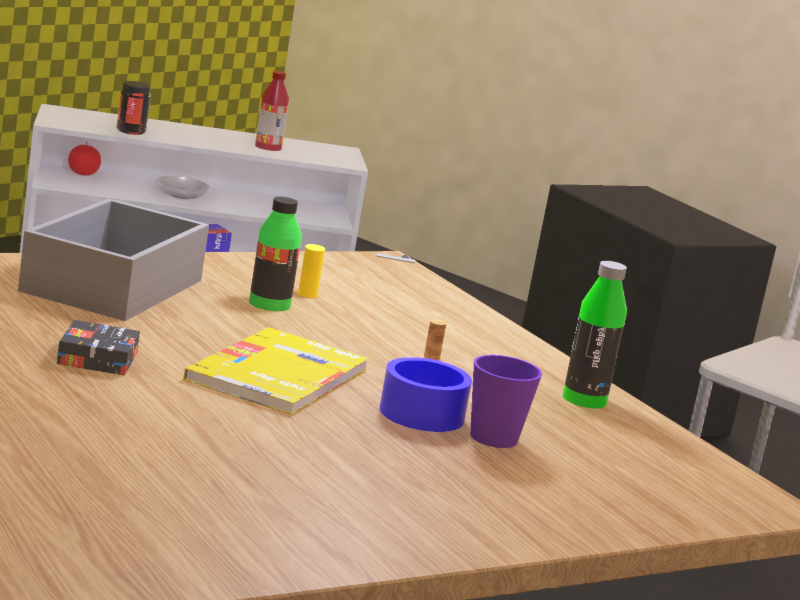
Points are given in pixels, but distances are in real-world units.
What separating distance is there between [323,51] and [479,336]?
13.097ft

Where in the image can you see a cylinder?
(311, 271)

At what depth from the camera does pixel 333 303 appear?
7.187 feet

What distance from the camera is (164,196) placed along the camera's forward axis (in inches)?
155.24

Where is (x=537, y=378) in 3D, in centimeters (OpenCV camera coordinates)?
(14.3, 8.2, 180.0)

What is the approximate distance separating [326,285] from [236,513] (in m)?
0.73

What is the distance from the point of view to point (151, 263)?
2025 mm

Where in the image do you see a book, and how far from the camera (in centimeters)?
(277,370), 188.7 centimeters

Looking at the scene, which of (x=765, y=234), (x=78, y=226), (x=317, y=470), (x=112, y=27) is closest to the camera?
(x=317, y=470)

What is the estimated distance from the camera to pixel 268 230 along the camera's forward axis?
209.7 centimetres

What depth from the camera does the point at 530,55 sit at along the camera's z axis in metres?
5.51

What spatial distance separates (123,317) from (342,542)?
1.847ft

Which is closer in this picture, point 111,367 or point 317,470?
point 317,470

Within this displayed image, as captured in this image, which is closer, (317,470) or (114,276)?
(317,470)

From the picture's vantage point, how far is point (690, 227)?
15.175 feet

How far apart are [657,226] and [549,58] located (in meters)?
1.08

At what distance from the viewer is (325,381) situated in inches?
74.00

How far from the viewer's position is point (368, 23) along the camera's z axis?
5894 mm

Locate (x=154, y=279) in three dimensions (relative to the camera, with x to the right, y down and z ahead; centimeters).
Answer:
(-29.0, -2.4, 204.5)
